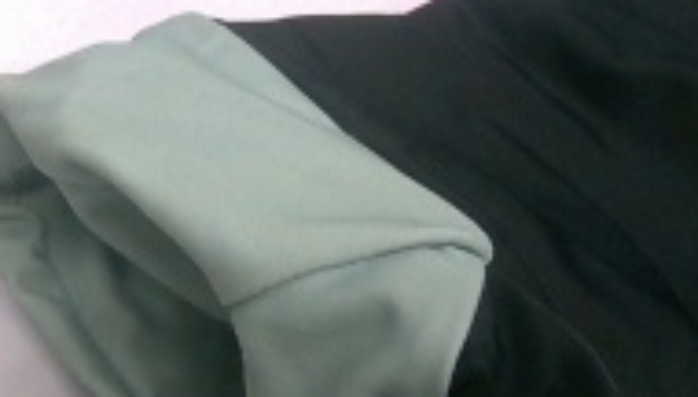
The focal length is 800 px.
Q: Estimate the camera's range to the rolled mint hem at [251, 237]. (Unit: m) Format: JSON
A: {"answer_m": 0.120}
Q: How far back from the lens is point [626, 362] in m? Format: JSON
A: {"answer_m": 0.199}
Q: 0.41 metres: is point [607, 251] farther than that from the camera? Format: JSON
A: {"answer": false}
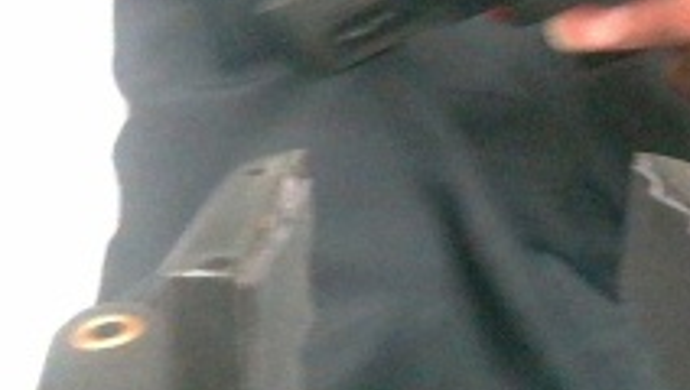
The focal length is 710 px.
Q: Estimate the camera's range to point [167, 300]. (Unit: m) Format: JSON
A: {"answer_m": 0.078}
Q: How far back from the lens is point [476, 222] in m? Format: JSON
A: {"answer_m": 0.202}
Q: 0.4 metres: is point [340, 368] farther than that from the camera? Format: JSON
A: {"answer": false}
